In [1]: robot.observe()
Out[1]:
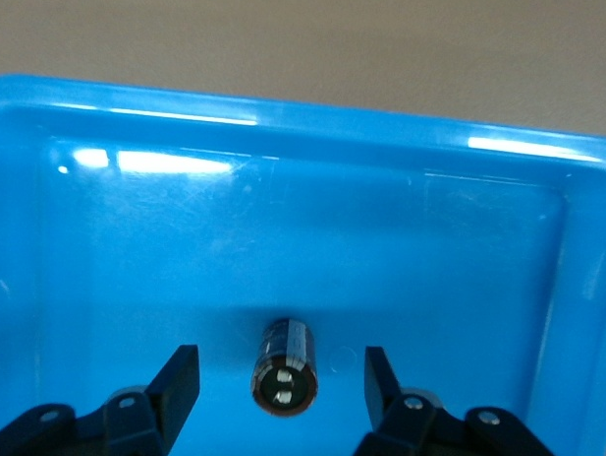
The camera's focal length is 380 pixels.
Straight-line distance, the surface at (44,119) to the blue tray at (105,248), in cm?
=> 7.0
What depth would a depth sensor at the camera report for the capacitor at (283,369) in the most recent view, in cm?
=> 17.4
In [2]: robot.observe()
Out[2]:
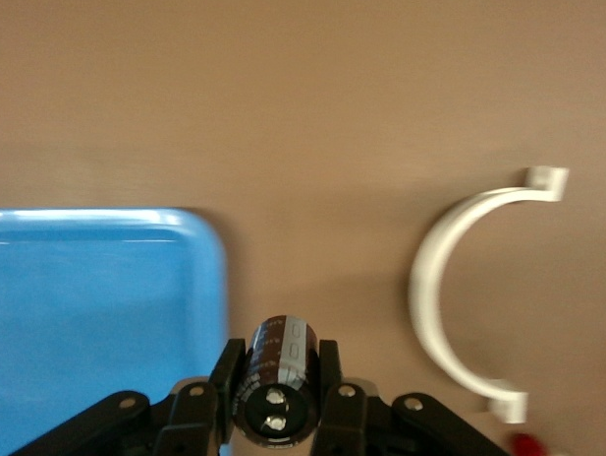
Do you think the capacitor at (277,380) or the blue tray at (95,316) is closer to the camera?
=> capacitor
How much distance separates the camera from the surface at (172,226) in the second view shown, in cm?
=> 25.1
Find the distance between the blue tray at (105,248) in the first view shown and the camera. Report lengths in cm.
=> 20.8
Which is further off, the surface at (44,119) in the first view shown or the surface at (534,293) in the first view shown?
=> surface at (534,293) in the first view shown
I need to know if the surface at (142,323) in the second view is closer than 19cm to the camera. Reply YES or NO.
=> NO.
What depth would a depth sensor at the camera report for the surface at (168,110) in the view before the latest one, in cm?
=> 17.0
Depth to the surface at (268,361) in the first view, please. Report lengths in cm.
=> 17.4
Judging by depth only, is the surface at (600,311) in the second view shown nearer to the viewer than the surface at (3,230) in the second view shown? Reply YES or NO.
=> NO.
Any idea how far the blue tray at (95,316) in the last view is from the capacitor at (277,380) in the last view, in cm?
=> 21.4
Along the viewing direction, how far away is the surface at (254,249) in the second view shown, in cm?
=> 28.6
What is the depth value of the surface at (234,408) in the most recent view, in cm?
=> 12.5
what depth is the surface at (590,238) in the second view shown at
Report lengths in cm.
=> 31.1
